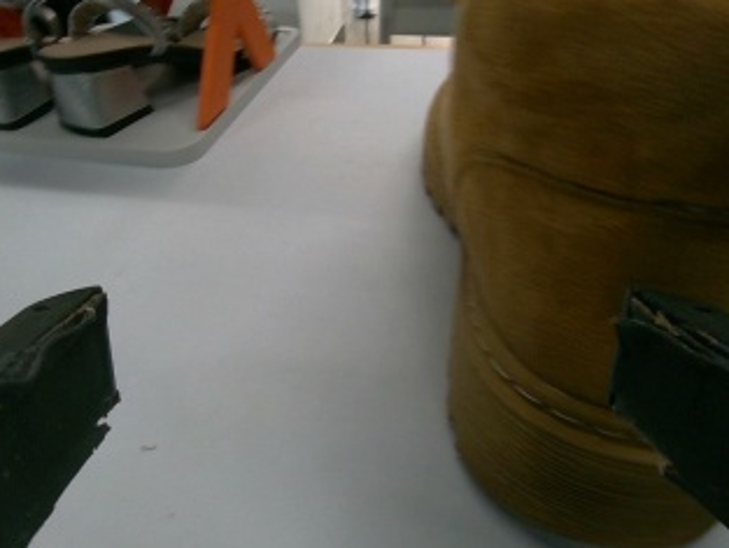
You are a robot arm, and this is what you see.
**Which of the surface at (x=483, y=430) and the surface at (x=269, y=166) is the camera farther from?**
surface at (x=269, y=166)

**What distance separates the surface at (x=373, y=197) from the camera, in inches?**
11.4

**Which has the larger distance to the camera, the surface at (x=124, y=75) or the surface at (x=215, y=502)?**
surface at (x=124, y=75)

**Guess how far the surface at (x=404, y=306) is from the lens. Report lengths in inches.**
9.0

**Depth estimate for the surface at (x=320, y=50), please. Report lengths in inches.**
18.6

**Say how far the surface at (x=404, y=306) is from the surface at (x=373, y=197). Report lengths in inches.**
3.4

